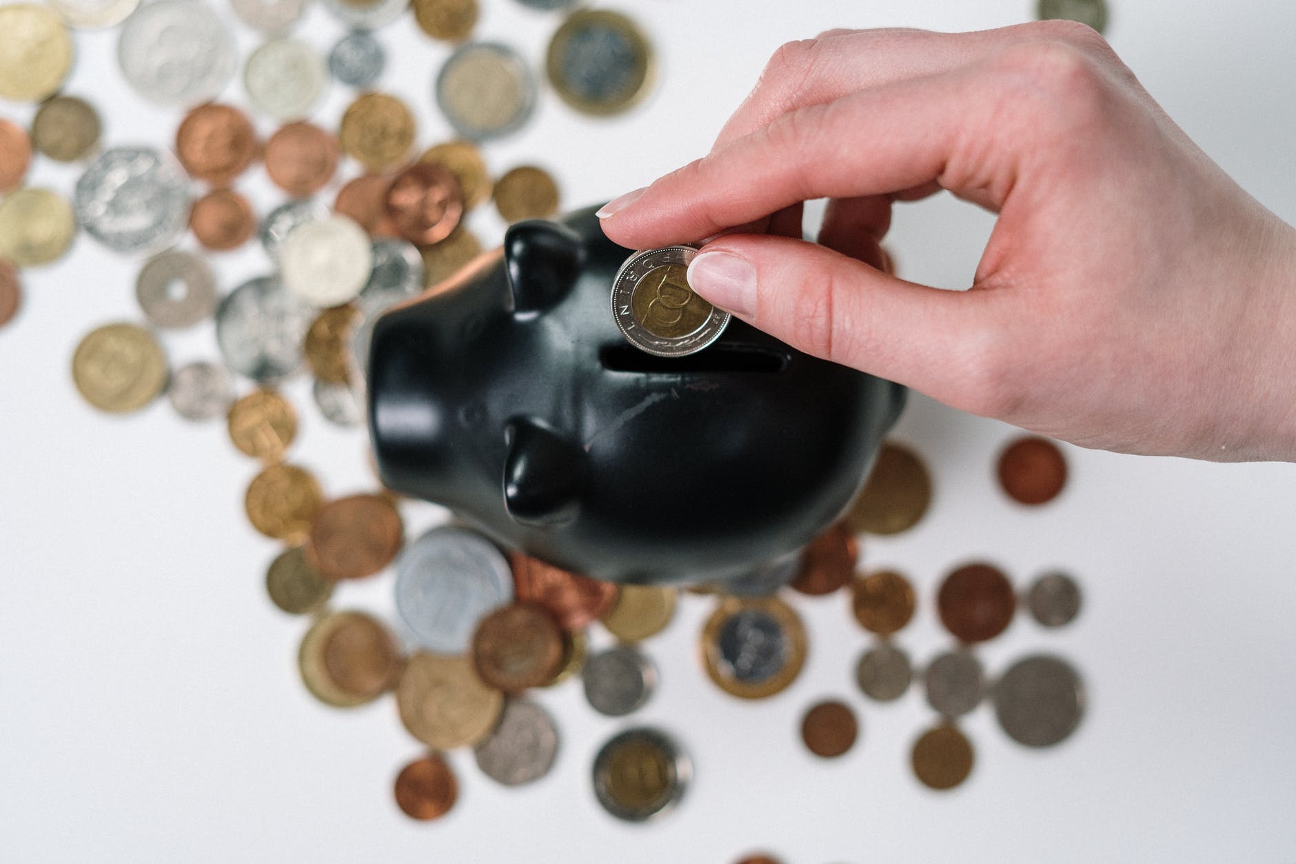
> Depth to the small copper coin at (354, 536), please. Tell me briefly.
About 35.2 centimeters.
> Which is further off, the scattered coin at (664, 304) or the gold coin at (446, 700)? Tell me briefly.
The farther one is the gold coin.
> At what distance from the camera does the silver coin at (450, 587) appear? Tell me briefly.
Estimated at 34.7 centimeters.
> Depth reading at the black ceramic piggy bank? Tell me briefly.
Estimated at 26.5 centimeters.
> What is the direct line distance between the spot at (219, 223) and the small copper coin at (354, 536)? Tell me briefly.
~9.0 centimeters
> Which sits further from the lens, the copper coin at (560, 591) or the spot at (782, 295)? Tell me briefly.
That would be the copper coin at (560, 591).
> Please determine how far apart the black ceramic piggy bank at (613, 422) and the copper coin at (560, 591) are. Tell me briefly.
About 9.2 centimeters.
